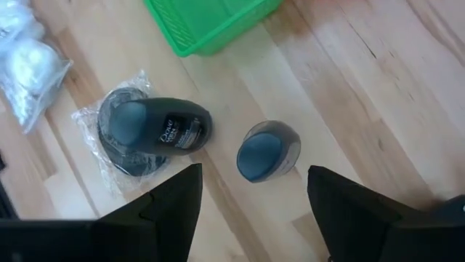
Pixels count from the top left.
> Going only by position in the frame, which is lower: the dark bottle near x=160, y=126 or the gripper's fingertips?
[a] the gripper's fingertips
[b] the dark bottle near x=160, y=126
a
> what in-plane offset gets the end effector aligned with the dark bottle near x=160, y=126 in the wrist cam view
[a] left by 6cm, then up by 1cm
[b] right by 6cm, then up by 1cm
a
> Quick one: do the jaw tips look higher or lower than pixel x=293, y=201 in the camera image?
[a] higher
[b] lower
a
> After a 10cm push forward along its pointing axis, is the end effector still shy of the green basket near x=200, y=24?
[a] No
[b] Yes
b
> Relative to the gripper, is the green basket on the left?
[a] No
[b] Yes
b
